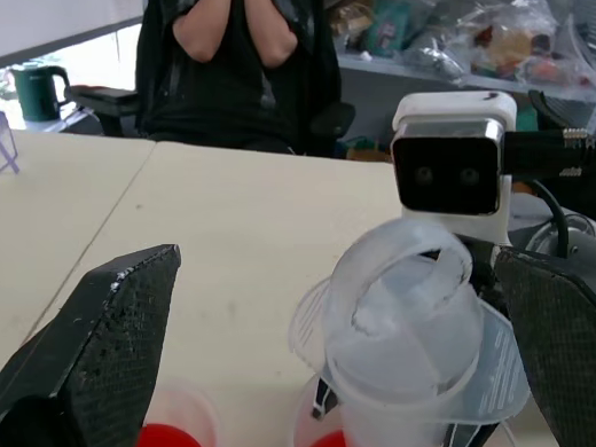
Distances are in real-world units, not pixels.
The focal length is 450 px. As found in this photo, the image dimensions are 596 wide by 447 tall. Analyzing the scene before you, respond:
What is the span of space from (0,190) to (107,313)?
525 mm

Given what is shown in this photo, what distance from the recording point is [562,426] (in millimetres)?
76

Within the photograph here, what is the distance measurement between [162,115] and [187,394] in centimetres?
102.7

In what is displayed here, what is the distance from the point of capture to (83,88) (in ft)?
3.79

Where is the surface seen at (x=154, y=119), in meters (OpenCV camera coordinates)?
(-0.363, -0.261, 1.140)

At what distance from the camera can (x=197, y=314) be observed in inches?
14.42

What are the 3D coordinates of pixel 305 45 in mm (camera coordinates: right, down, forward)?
(18, -448, 1142)

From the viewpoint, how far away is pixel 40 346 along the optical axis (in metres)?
0.06

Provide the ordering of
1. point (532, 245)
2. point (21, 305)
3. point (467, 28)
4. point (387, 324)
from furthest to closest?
point (467, 28), point (21, 305), point (532, 245), point (387, 324)

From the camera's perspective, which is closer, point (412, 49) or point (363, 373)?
point (363, 373)

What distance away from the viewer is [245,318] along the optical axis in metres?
0.37

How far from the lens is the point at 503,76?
141.2 centimetres

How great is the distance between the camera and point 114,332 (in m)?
0.07

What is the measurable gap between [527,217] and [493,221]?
9.4cm

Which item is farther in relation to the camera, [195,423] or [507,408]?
[195,423]

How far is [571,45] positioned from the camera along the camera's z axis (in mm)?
1404

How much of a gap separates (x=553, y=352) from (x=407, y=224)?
57 mm

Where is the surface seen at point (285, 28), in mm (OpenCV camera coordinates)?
(-29, -471, 1093)

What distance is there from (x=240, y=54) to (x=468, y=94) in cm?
100.3

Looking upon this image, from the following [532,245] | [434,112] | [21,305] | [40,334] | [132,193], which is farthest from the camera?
[132,193]

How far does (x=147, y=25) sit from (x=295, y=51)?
14.79 inches

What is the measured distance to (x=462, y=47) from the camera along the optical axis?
1393 mm

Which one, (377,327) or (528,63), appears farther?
(528,63)
